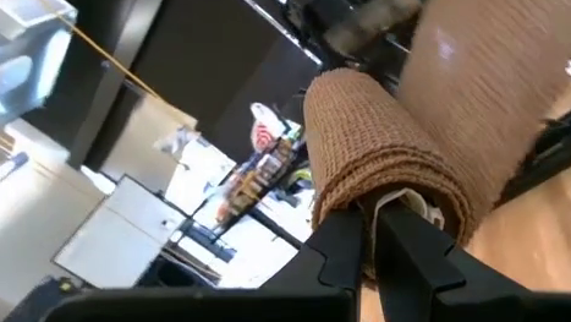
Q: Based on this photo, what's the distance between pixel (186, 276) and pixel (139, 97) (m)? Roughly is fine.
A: 2.2m.
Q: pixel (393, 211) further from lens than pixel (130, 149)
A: No.
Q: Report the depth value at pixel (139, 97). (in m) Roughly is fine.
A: 4.2m.
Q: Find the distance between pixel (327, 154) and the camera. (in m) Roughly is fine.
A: 0.1m.
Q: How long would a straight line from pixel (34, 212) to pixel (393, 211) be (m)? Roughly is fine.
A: 5.3m.
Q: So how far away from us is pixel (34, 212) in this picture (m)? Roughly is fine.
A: 4.6m.
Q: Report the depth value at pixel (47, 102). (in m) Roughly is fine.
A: 4.5m.
